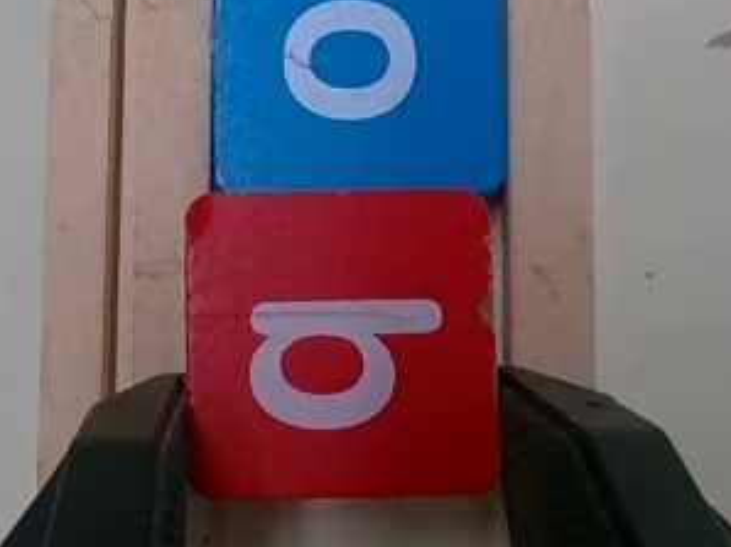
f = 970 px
- What's the minimum gripper opening that fits around the red block at (342,381)? (in inches) Digits only.
= 1.2
- Can you tell how far the red block at (342,381) is from the camera? (in inches) Digits only.
= 3.7
- Depth of the blue block at (359,25) from the viewer? (in inches) Digits only.
= 4.2
